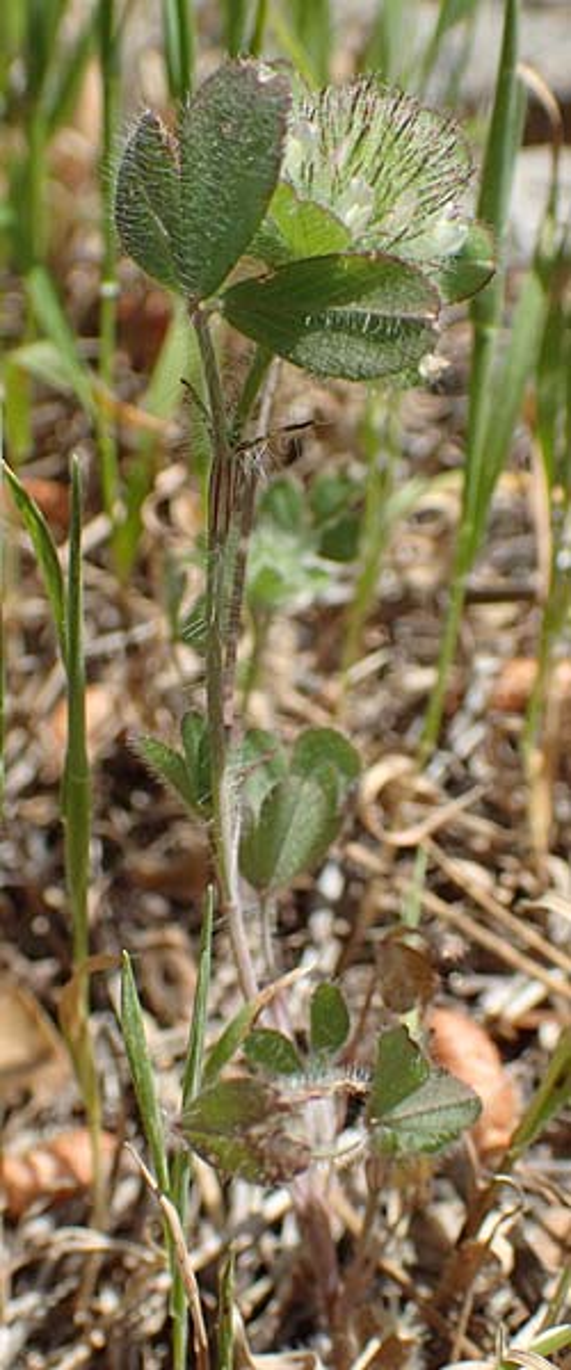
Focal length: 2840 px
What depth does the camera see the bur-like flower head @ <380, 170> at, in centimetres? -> 19 centimetres
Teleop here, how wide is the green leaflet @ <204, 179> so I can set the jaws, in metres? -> 0.01 metres
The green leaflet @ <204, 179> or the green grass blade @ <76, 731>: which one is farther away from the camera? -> The green grass blade
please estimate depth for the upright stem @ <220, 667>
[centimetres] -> 20 centimetres
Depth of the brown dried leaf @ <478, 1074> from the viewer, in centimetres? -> 24 centimetres
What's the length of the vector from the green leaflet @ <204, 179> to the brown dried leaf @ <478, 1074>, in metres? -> 0.09 metres
